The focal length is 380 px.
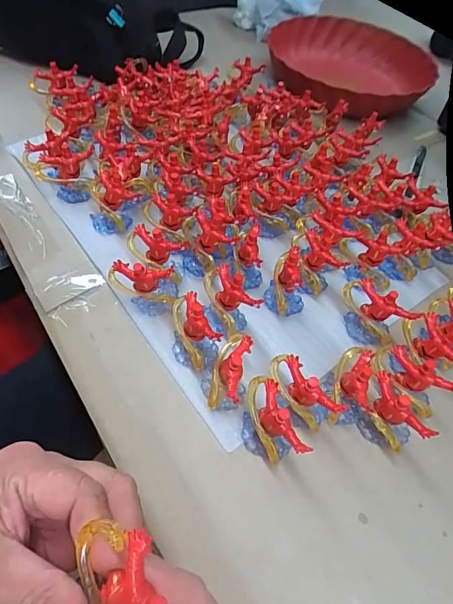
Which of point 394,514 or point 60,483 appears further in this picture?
point 394,514

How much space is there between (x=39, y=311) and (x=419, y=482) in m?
0.318

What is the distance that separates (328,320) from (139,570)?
234mm

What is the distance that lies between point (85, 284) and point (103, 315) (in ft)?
0.114

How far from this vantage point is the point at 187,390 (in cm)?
28.6

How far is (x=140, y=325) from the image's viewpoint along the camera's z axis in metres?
0.312

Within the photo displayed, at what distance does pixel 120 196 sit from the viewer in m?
0.341

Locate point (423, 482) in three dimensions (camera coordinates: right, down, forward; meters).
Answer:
(0.137, 0.126, 0.267)

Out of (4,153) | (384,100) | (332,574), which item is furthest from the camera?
(384,100)

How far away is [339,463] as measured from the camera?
27.0 centimetres

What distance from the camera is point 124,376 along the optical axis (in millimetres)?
293

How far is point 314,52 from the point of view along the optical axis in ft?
2.082

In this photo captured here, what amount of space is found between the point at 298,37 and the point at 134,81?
0.326 metres

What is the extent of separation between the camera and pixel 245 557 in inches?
9.20

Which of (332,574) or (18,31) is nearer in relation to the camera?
(332,574)

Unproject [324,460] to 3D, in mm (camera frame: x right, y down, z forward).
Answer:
(69, 111, 270)

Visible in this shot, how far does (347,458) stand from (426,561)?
0.072 m

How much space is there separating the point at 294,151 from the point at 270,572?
0.380 metres

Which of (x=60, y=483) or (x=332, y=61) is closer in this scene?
(x=60, y=483)

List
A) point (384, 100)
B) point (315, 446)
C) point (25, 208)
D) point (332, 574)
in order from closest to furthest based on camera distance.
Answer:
point (332, 574), point (315, 446), point (25, 208), point (384, 100)

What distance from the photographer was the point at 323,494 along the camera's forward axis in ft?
0.846

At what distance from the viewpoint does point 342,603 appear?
0.223 m

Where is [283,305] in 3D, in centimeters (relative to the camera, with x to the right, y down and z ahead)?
(4.7, 0.2, 31.5)
